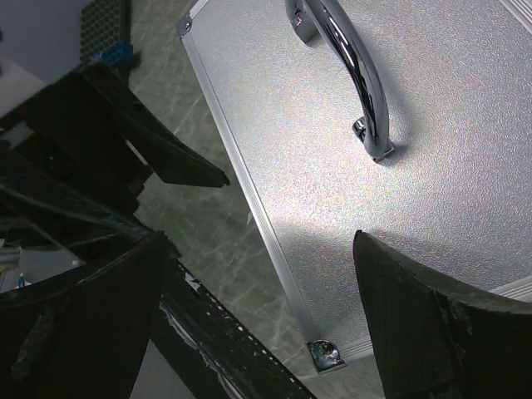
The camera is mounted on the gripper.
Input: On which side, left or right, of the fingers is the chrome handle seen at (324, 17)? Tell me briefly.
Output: The answer is right.
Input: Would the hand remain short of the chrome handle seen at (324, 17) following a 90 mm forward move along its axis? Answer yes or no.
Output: No.
